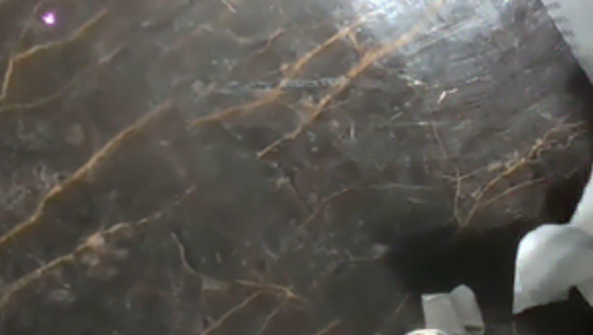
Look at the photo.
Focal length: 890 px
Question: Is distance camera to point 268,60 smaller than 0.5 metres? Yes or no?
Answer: yes

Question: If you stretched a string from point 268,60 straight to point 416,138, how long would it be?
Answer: 0.062 metres

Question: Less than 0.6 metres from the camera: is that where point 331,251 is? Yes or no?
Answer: yes

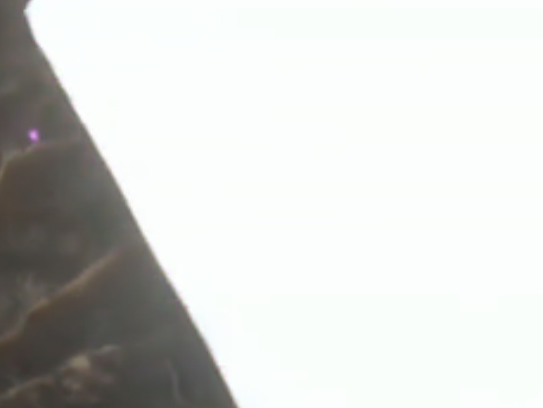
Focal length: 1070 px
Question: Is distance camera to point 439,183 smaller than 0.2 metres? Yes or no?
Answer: no

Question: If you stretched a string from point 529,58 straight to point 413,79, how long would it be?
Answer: 0.039 metres

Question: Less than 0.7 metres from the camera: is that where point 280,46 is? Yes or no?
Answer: yes

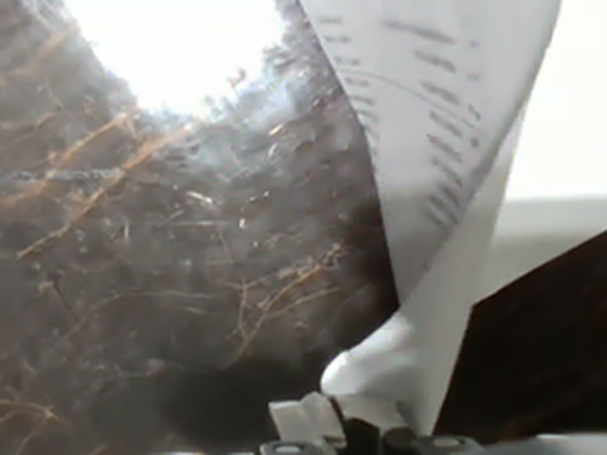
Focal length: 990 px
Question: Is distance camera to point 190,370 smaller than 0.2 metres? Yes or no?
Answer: no

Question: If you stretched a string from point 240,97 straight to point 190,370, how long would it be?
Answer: 0.091 metres

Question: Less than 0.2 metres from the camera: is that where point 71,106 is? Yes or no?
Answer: no

